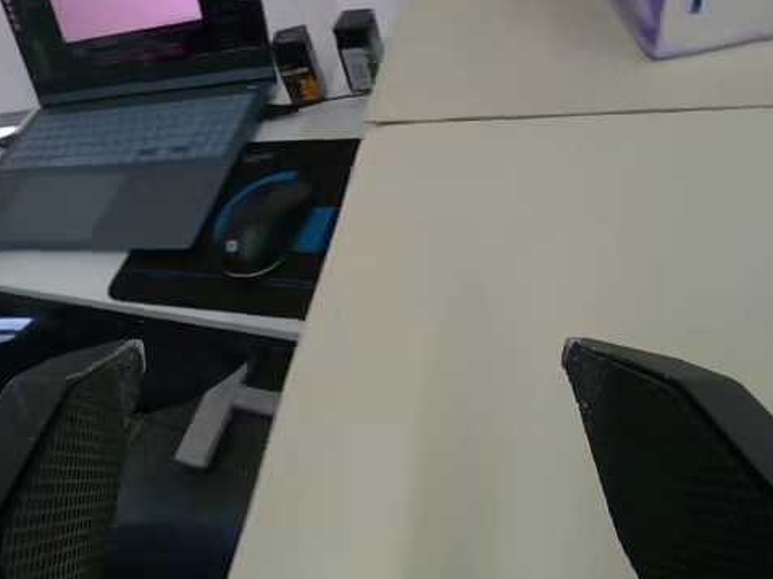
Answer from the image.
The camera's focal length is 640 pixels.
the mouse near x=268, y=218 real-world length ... 92 mm.
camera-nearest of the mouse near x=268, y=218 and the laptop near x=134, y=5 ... The mouse.
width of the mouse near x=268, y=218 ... 59 mm.
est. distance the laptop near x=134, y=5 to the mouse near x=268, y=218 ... 344 mm.
